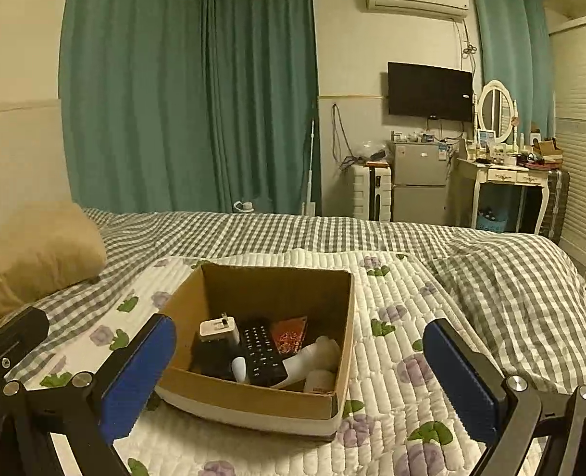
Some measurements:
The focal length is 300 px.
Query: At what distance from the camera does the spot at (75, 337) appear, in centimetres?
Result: 31.2
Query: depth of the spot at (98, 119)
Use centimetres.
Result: 107.4
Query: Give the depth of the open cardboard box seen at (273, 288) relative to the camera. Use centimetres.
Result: 40.7
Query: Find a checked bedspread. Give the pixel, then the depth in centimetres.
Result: (494, 264), 35.6cm
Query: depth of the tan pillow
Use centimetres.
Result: 33.3
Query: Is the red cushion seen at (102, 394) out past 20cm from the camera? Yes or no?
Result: no red cushion in view
